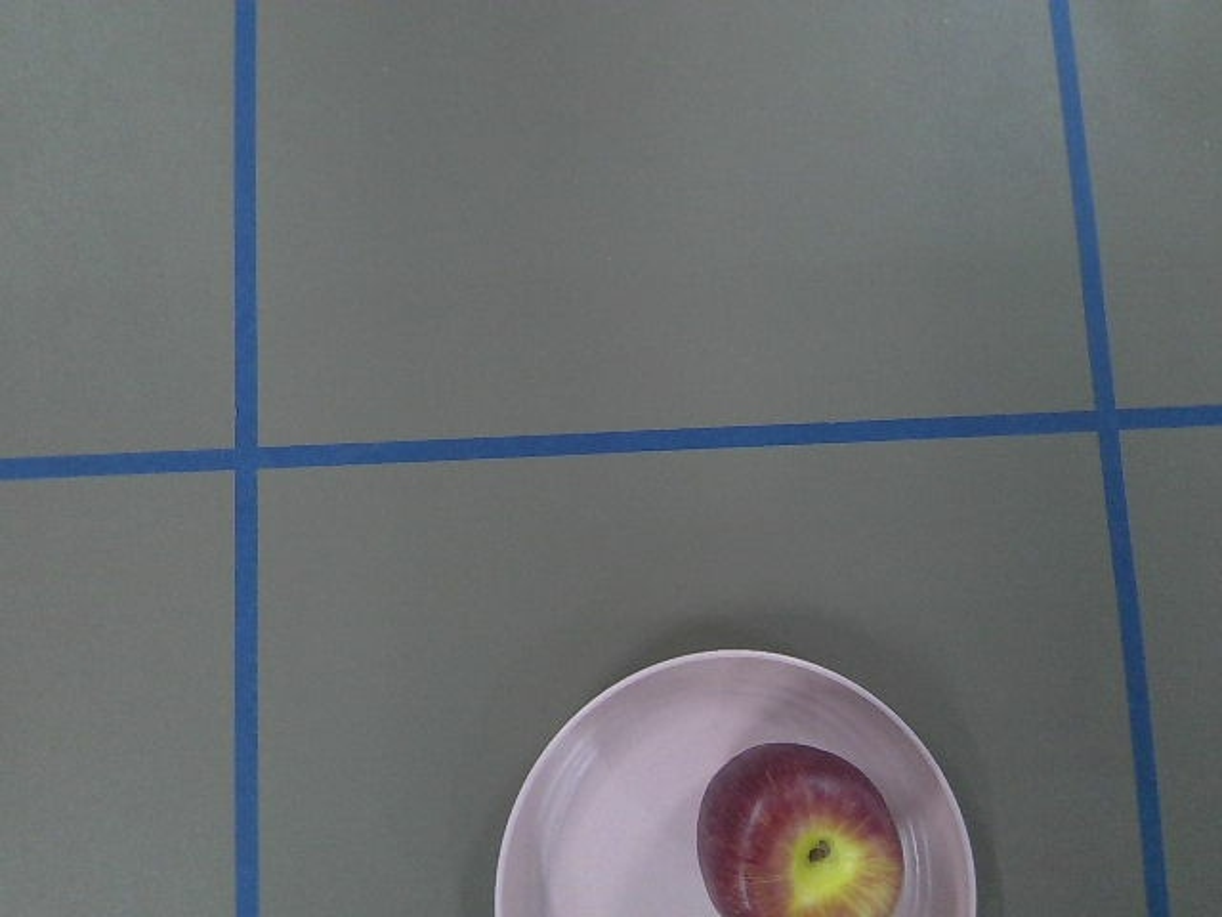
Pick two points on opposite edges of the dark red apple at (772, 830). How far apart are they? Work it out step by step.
True span ≈ 7.4 cm
Endpoints: (697, 830), (896, 830)
Apparent span = 896 - 697 = 199 px
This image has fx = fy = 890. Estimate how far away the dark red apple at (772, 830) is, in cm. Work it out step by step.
Depth = focal length * true span / apparent span = 890 * 7.4 / 199 = 33.1 cm
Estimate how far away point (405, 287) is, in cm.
41.6
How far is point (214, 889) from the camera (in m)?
0.385
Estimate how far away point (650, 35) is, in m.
0.433
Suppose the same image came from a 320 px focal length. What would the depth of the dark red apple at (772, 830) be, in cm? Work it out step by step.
Depth = focal length * true span / apparent span = 320 * 7.4 / 199 = 11.9 cm
